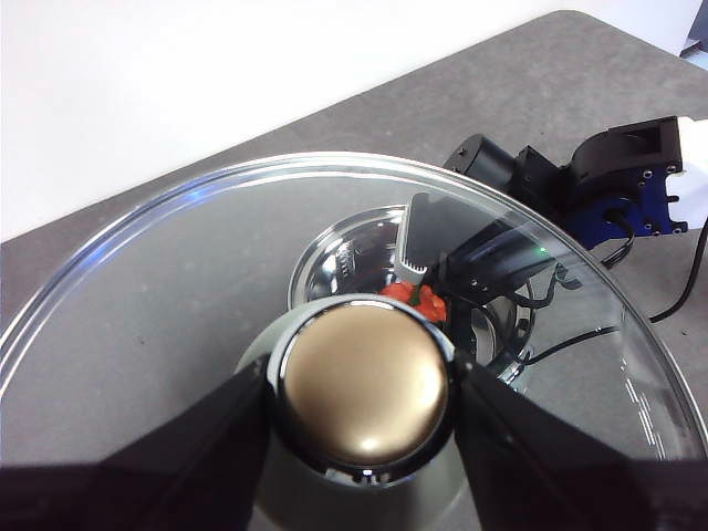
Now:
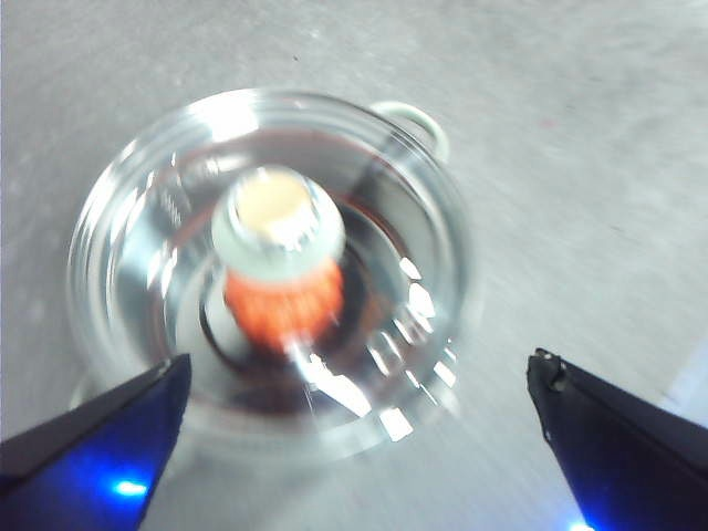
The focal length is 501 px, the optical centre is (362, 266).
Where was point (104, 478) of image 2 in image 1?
on the gripper
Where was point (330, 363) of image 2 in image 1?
hidden
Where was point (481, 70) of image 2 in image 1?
hidden
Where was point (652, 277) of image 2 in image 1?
out of view
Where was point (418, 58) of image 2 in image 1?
hidden
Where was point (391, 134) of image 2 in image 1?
hidden
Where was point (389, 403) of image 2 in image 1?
hidden
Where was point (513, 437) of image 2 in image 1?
on the gripper
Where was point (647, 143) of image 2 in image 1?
out of view
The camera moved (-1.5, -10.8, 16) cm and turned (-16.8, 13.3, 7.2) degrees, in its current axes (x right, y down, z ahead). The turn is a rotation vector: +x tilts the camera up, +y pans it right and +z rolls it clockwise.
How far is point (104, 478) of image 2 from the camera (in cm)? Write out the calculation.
Same point in image 1: it moves with the camera, so can't triangulate
Depth by eye ≈ 5.6 cm
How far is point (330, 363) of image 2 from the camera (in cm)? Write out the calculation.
Same point in image 1: hidden, so can't triangulate
Depth by eye ≈ 40.6 cm
